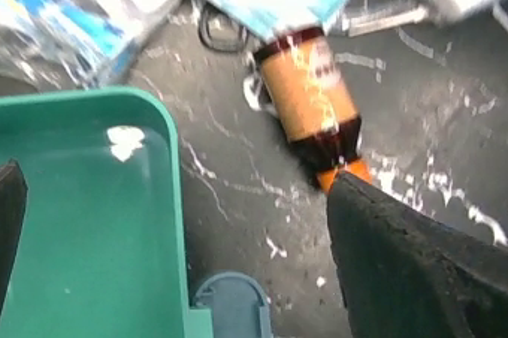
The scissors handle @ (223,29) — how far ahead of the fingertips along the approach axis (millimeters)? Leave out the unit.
197

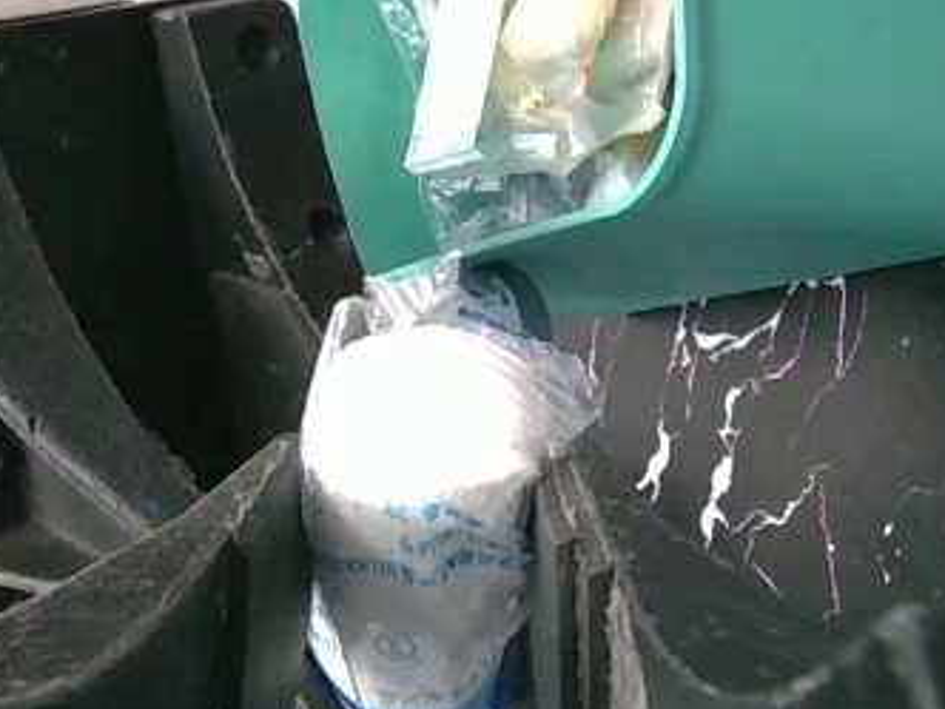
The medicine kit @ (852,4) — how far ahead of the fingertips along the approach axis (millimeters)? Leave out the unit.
114

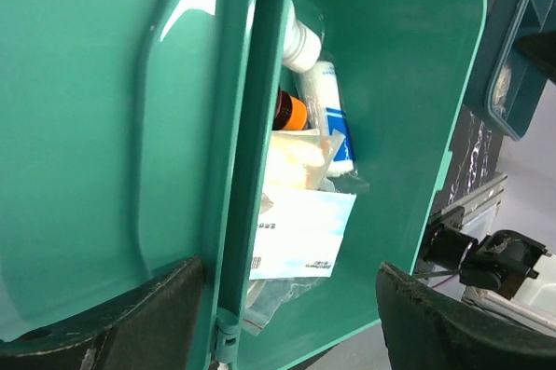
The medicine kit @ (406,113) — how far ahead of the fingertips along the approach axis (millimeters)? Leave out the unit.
122

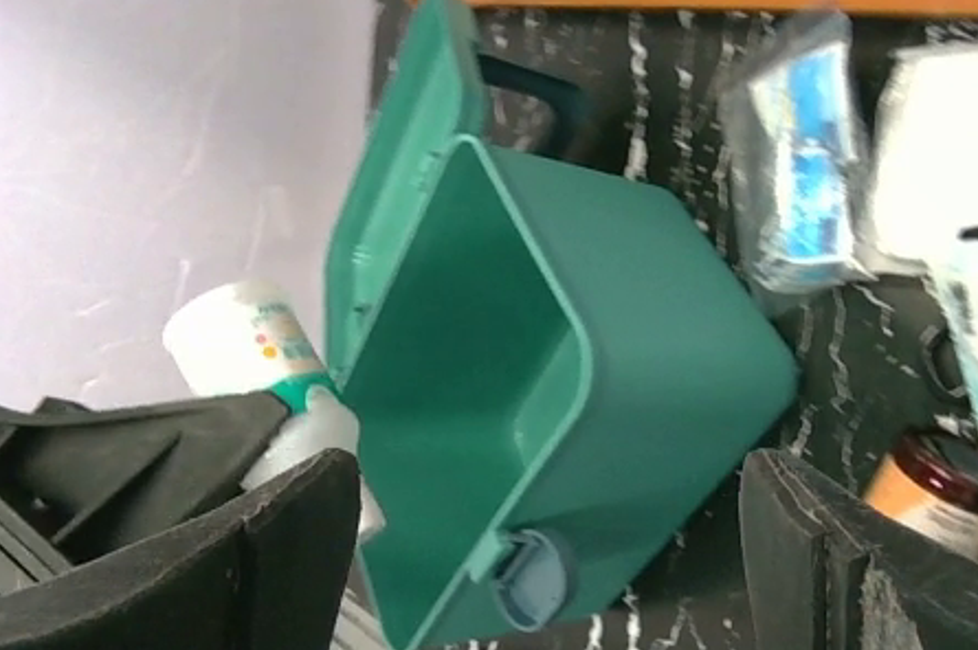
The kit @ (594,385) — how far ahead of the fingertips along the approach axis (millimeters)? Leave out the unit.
108

